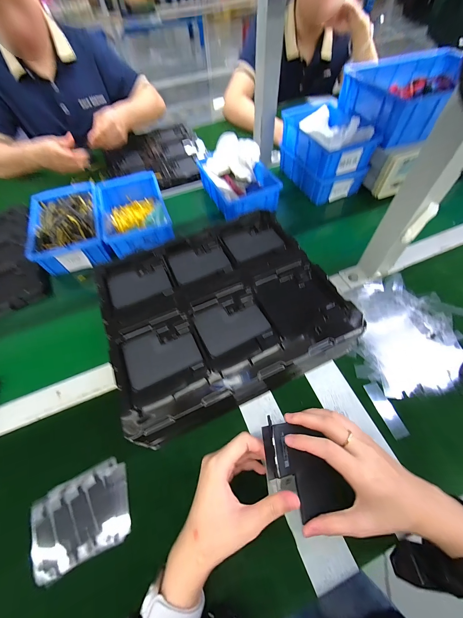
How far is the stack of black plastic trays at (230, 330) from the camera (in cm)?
39.6
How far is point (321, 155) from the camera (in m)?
0.55
